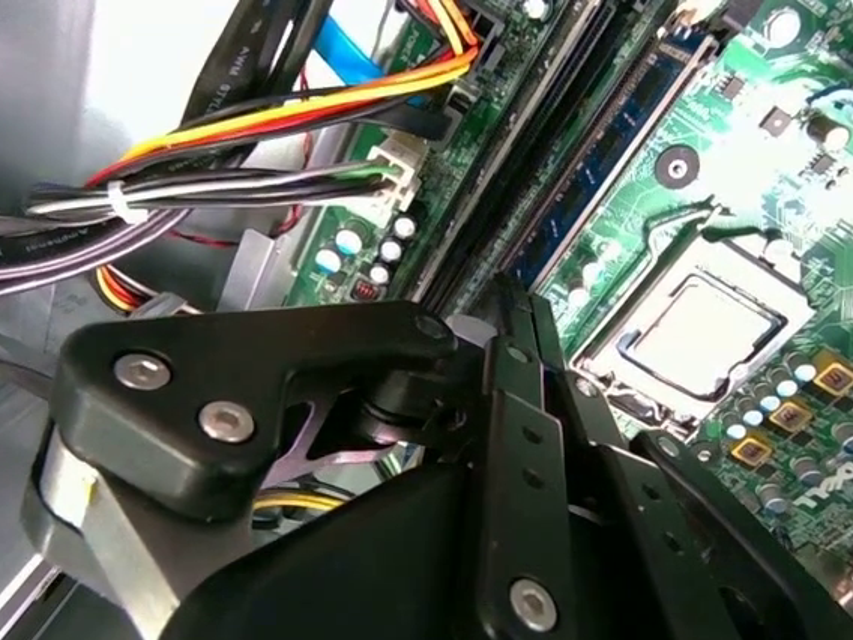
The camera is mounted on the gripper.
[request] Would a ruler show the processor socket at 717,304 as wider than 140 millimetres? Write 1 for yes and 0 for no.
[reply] 0
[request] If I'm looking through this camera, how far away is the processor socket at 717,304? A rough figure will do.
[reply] Approx. 178 millimetres
